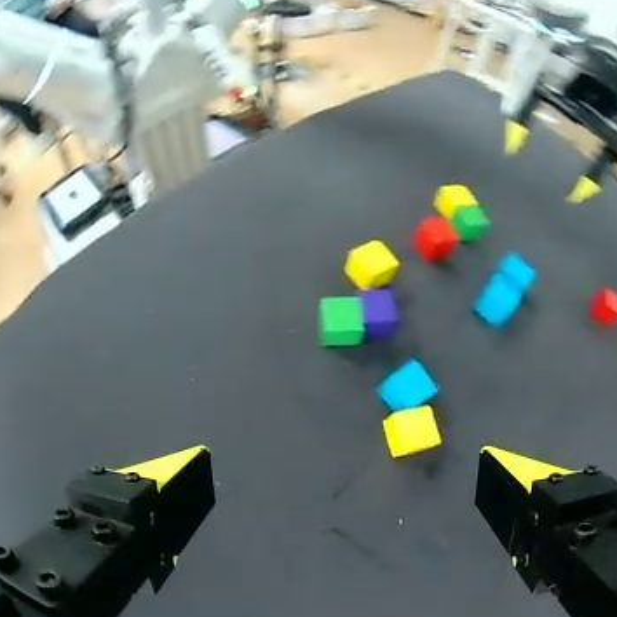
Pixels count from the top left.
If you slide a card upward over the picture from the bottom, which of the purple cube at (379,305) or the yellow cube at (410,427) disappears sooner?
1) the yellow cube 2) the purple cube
1) the yellow cube
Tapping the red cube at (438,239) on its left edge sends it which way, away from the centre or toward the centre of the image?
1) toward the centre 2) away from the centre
2) away from the centre
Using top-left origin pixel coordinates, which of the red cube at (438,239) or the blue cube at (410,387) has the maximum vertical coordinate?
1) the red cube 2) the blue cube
2) the blue cube
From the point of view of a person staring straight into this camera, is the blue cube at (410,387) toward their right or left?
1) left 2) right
1) left
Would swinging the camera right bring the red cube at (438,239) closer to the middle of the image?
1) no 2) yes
2) yes
